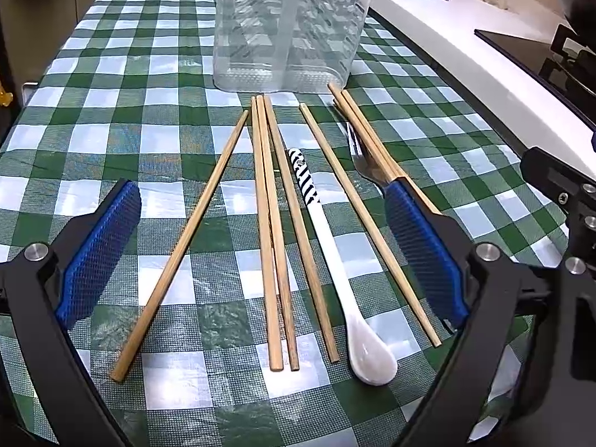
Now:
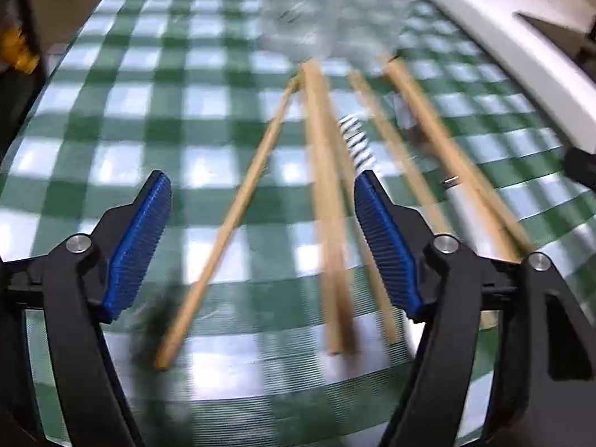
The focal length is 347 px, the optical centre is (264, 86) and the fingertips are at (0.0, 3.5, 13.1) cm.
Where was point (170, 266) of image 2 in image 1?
[124, 290]
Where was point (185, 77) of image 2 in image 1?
[143, 114]
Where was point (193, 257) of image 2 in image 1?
[145, 281]
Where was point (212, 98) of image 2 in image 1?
[167, 134]
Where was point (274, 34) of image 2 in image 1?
[228, 69]
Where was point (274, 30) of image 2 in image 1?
[228, 64]
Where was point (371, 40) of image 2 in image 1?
[324, 69]
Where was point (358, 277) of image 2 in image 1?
[299, 300]
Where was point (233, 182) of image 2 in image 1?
[183, 213]
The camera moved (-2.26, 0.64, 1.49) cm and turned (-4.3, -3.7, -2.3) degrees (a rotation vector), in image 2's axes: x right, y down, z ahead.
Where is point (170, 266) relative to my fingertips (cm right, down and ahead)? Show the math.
Same point in image 1: (124, 290)
Lens distortion: too large to triangulate
Depth ~ 15.1 cm
Right of the camera ~ -4.7 cm
Down from the camera ~ 8.9 cm
Offset = (right, down, depth) - fingertips = (-4.7, 8.9, 15.1) - (0.0, 3.5, 13.1) = (-4.7, 5.4, 2.0) cm
Between the fingers? no
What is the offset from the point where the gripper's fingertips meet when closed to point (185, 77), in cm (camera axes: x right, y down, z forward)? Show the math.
Same point in image 1: (143, 114)
Lens distortion: too large to triangulate
Depth ~ 27.6 cm
Right of the camera ~ -6.5 cm
Down from the camera ~ -0.8 cm
Offset = (right, down, depth) - fingertips = (-6.5, -0.8, 27.6) - (0.0, 3.5, 13.1) = (-6.5, -4.3, 14.5) cm
Between the fingers? no
